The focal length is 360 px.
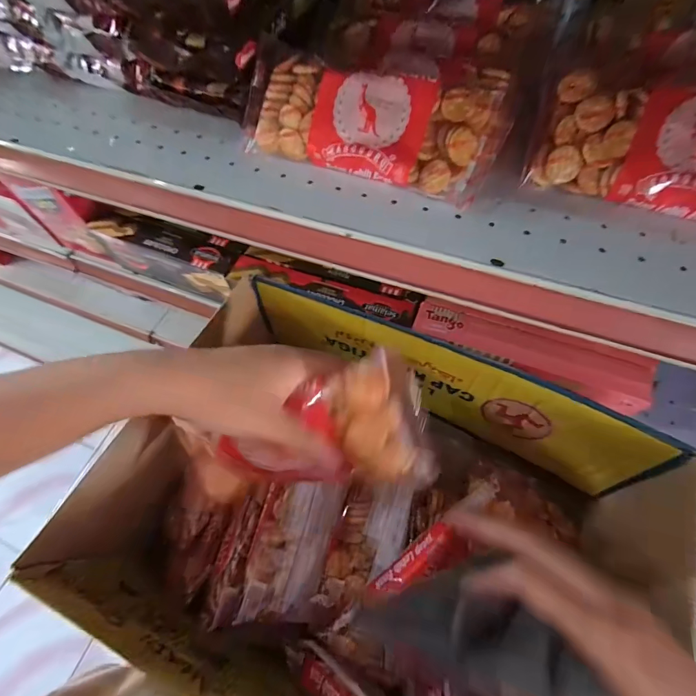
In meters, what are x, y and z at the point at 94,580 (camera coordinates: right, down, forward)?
(-0.192, 0.176, 0.276)

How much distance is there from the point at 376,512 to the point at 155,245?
1.274 feet

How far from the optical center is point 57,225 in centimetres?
49.4

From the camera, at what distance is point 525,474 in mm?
394

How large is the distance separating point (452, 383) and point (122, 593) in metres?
0.324

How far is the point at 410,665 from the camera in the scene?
300mm

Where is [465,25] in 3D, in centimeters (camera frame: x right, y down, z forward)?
(10.3, -28.3, 31.9)

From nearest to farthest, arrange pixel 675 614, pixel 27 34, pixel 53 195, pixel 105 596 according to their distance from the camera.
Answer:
1. pixel 675 614
2. pixel 105 596
3. pixel 27 34
4. pixel 53 195

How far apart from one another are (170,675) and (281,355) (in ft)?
0.692

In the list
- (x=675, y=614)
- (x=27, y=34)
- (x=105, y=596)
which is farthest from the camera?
(x=27, y=34)

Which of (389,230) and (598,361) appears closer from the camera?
(389,230)

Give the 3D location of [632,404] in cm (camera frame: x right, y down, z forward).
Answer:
(26.1, 5.2, 33.4)

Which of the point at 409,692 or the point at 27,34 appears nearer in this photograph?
the point at 409,692

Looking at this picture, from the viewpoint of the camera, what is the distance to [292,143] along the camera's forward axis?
29.7cm

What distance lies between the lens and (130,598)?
0.288 metres

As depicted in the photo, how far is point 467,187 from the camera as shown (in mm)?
269

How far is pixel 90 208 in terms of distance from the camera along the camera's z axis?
43.7 cm

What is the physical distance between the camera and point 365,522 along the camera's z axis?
0.339m

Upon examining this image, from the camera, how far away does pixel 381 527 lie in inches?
13.15

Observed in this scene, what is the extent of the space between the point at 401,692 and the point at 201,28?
544mm

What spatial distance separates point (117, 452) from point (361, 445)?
0.673ft

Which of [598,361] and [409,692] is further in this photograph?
[598,361]

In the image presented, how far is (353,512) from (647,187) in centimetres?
34.7
